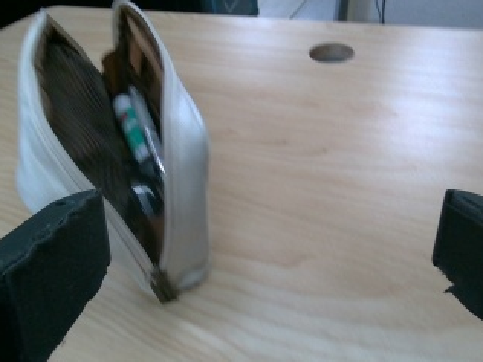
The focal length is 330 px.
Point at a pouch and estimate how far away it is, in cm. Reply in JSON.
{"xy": [179, 171], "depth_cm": 14.2}
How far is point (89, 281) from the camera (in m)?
0.08
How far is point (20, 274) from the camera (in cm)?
5.7
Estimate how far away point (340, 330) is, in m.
0.17
